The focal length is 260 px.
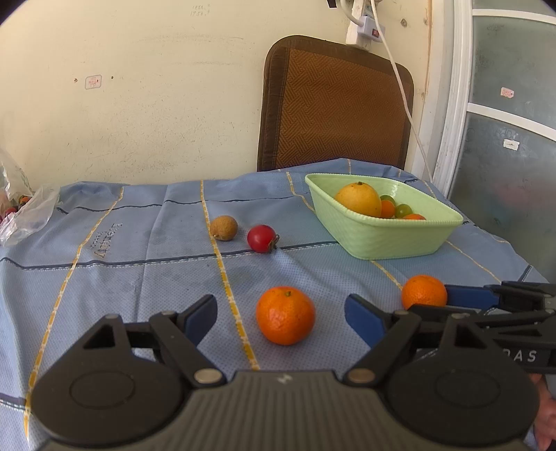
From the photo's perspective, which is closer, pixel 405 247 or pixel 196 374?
pixel 196 374

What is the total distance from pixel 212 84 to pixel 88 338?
0.45m

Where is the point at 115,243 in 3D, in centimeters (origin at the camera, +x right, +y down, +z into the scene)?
(-18.8, 0.5, 24.5)

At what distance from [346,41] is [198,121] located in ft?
1.11

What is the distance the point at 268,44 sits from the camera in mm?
379

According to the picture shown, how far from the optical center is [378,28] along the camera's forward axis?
1.077 feet

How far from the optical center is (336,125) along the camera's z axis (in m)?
0.49

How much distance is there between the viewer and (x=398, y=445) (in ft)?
0.11

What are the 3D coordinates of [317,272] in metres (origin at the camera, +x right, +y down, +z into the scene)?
(0.030, 0.031, 0.233)

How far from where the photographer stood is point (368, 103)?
48.5cm

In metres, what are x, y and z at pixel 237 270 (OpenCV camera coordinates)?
(-0.042, 0.029, 0.228)

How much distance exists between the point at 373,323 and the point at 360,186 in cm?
22.6

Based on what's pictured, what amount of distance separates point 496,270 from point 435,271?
0.12 m

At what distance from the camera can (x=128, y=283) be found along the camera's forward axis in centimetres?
19.1

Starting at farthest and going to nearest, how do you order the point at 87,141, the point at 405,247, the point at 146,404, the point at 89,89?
the point at 87,141 → the point at 89,89 → the point at 405,247 → the point at 146,404

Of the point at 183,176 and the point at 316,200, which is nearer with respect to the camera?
the point at 316,200

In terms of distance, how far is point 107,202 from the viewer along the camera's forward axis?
13.79 inches

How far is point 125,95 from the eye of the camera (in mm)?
338

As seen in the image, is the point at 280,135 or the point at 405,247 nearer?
the point at 405,247

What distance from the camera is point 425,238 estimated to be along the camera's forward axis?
0.829 feet

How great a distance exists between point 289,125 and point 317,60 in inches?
5.58

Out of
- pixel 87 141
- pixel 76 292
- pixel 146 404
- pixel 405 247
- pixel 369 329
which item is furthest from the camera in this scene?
pixel 87 141

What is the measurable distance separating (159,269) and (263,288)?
0.10 metres
